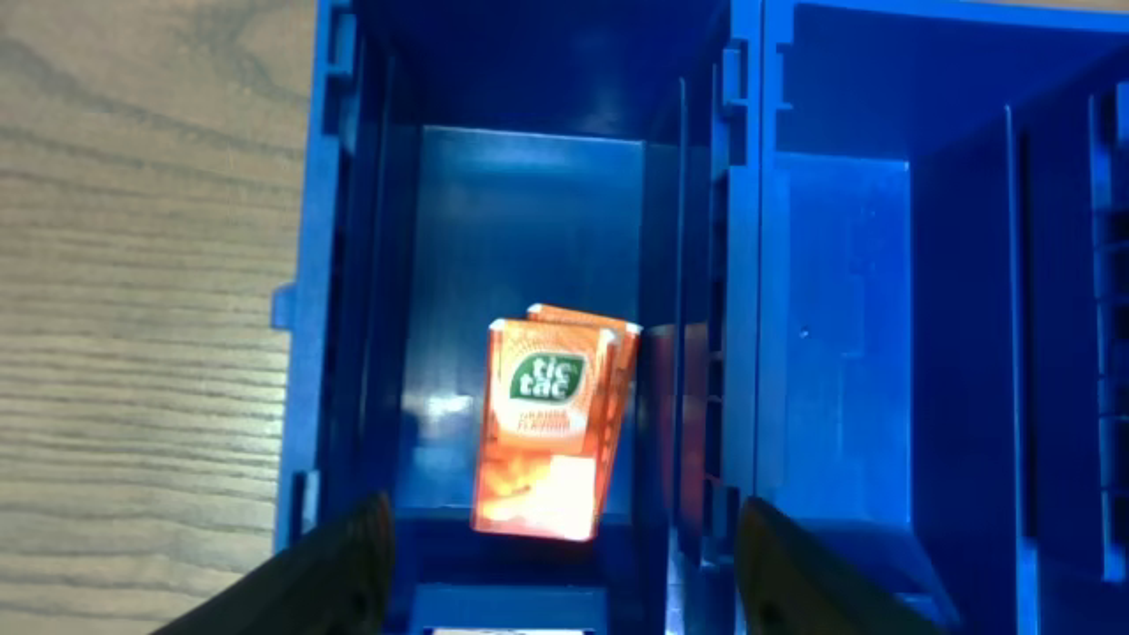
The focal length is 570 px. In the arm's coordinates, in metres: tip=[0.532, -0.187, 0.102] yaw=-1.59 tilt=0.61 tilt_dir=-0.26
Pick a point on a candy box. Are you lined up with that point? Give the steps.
Candy box: at (551, 424)
Where the gripper would land if lowered straight down: (532, 478)
Offset right in the picture ≈ 0.005 m
Offset up in the picture ≈ 0.014 m
Picture right, in the arm's axes = (cos(yaw), sin(yaw)) = (cos(-1.59), sin(-1.59)) = (-0.019, -1.000)
Picture up, in the arm's axes = (-sin(yaw), cos(yaw)) = (1.000, -0.019)
Move = offset right × picture right + offset up × picture up = 0.005 × (-0.019, -1.000) + 0.014 × (1.000, -0.019) = (0.014, -0.005) m
Target = tip + move = (0.532, -0.187) + (0.014, -0.005) = (0.546, -0.192) m
Length of the move = √(0.014² + (-0.005)²) = 0.015 m
Lined up (within 0.02 m)? 0.015 < 0.02, so yes
